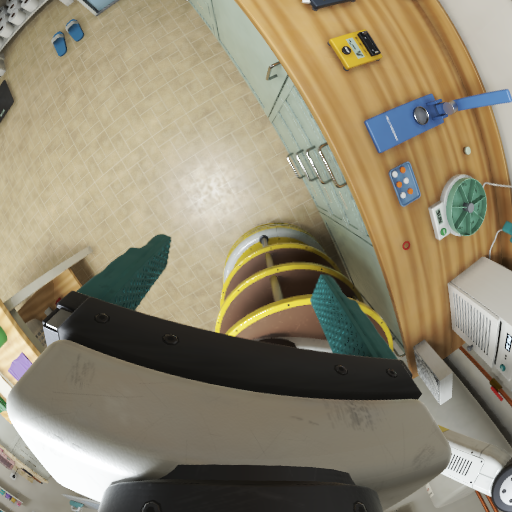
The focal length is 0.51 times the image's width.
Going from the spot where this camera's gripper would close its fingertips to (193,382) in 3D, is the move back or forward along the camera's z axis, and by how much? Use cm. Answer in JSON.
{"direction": "back", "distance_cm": 13.2}

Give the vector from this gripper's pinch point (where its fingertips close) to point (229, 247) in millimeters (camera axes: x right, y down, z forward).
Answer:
(-145, -60, 1308)

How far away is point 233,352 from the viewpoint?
0.067 meters

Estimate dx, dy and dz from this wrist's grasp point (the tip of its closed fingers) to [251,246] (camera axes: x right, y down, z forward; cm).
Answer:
(-1.4, -5.8, 110.0)

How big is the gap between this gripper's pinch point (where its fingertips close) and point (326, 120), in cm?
47.6

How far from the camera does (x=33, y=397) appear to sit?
31 mm

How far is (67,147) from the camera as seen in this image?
1228mm

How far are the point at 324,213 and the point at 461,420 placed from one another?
1385 mm

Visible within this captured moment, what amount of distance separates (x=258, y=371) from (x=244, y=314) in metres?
0.828

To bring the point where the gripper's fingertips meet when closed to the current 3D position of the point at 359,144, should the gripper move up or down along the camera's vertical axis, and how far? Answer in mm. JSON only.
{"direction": "up", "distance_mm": 267}

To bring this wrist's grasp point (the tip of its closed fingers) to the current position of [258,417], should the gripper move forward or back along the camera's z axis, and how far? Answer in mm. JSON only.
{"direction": "back", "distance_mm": 138}

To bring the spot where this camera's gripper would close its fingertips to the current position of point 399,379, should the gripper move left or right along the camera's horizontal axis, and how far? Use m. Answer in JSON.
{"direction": "right", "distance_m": 0.056}

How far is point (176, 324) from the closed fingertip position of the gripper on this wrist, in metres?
0.115

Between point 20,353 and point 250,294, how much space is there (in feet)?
3.450

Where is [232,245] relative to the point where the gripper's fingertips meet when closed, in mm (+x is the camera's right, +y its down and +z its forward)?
(-127, -71, 1304)

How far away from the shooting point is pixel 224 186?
1376 millimetres

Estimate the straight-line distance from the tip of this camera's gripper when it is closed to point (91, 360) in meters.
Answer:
0.142

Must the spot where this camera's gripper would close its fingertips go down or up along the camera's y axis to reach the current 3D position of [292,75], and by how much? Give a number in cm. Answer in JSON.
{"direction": "up", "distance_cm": 40.8}

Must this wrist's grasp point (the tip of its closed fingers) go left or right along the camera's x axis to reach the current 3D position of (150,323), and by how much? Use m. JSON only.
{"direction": "left", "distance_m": 0.021}

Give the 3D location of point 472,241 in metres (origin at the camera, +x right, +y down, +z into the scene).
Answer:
(0.684, -0.046, 0.616)
